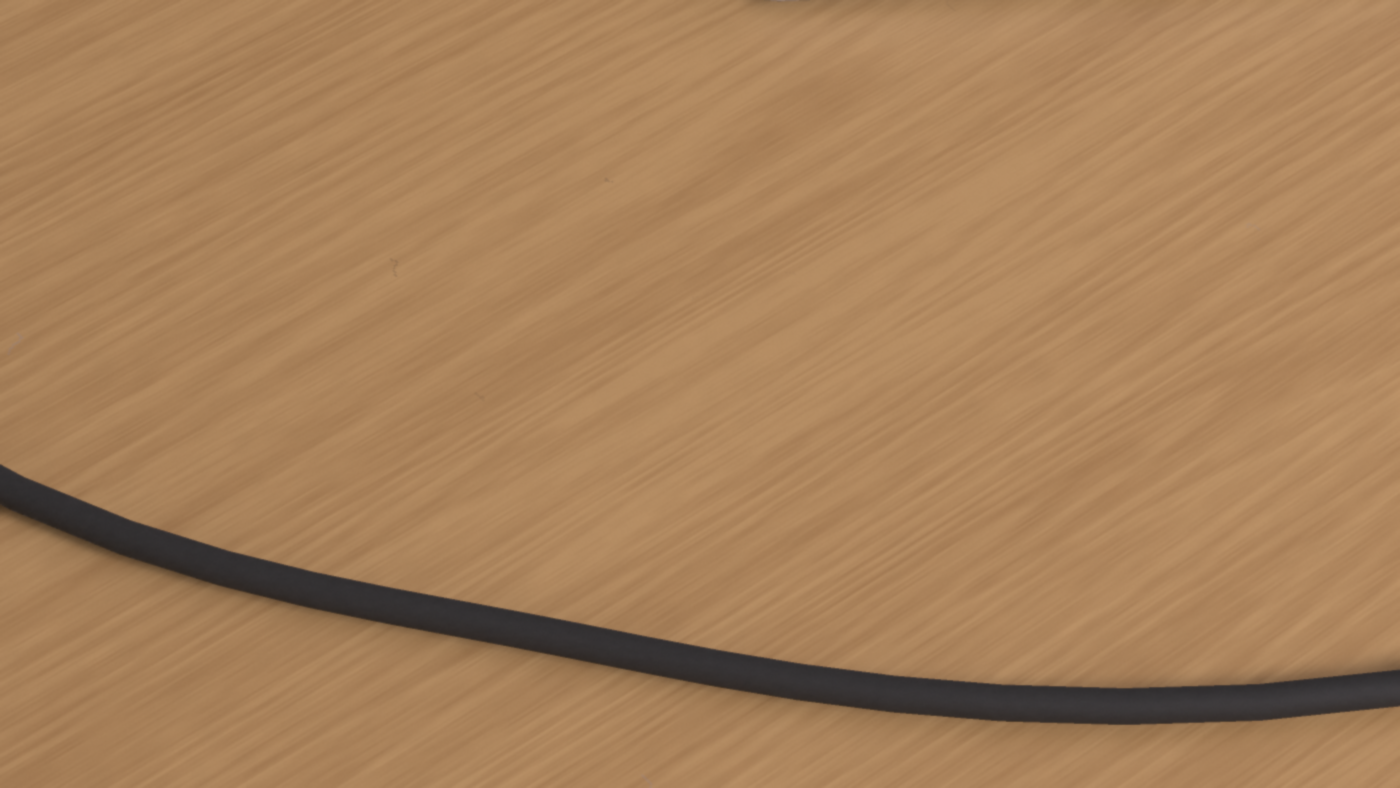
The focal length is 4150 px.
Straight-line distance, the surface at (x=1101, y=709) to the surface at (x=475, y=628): 3.2in.
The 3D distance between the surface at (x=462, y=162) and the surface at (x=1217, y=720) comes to 5.6in.
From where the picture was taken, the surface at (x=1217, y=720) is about 21.2in away.
